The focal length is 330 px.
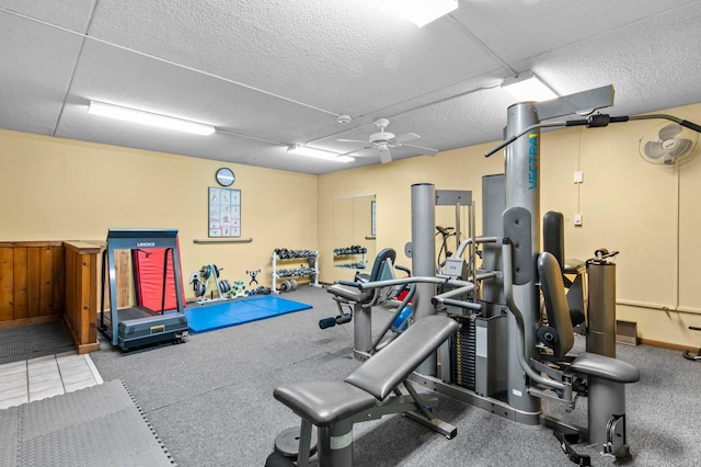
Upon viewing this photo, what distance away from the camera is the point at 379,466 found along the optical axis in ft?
5.88

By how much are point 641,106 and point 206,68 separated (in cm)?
434

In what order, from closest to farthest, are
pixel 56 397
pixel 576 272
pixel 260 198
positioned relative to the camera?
pixel 56 397
pixel 576 272
pixel 260 198

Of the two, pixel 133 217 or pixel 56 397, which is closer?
pixel 56 397

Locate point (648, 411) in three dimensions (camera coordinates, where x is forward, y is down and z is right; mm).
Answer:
(2334, 1245, 2088)

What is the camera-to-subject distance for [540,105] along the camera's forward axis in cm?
215

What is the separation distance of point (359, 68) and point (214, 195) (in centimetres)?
432

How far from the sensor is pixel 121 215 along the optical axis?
512 cm

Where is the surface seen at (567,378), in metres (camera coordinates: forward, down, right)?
(1.91, 0.83, 1.25)

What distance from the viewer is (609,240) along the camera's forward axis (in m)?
3.95

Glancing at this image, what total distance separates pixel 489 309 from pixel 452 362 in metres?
0.50

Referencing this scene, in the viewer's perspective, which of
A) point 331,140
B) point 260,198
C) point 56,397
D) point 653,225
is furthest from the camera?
point 260,198

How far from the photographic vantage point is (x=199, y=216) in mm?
5949

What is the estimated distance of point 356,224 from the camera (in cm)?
697

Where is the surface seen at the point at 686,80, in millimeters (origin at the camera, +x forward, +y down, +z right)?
(2906, -1331, 2924)

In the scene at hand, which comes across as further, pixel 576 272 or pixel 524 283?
pixel 576 272

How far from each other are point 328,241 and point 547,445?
5.95 metres

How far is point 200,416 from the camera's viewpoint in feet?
7.54

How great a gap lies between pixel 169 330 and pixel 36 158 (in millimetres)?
3103

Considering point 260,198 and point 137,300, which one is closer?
point 137,300

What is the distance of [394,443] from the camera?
1.99m

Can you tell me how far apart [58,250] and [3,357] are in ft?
6.02

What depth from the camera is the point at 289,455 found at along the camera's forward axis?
1766 millimetres
